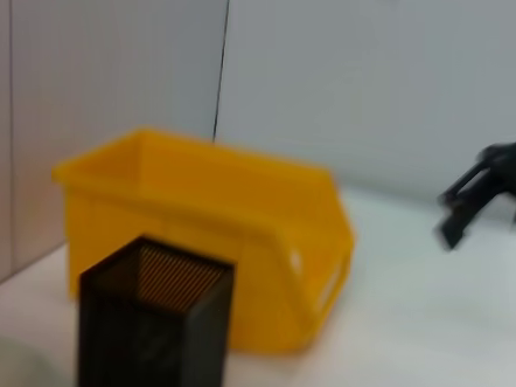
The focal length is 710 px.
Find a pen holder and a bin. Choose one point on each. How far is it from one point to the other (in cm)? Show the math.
Pen holder: pixel (154, 345), depth ~ 40.8 cm
Bin: pixel (207, 214), depth ~ 50.2 cm
Gap across the image ~ 7.4 cm
Depth gap = 50.2 - 40.8 = 9.4 cm
Distance = sqrt(gap across the image**2 + depth gap**2) = sqrt(7.4**2 + 9.4**2) = 12.0 cm
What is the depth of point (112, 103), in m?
0.699
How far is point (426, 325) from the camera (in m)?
0.614
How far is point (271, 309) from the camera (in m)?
0.522
